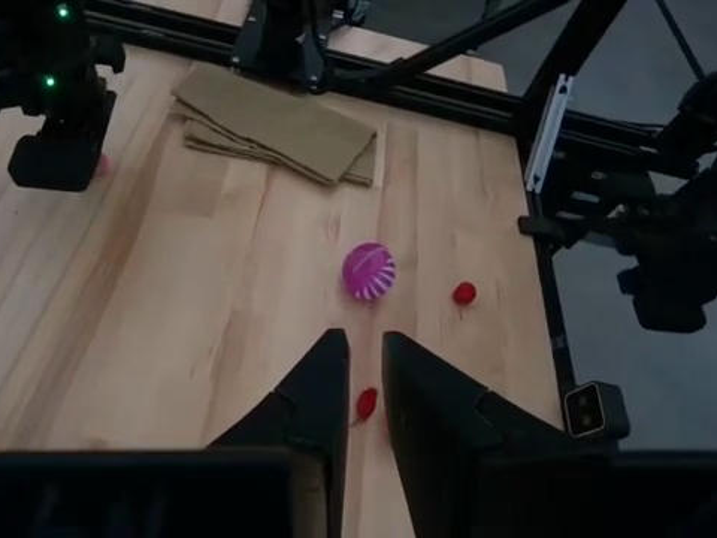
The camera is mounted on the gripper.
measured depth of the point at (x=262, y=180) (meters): 0.563
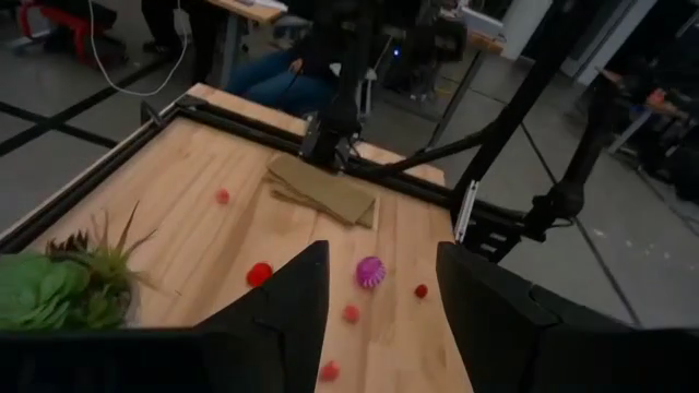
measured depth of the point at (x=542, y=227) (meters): 0.956
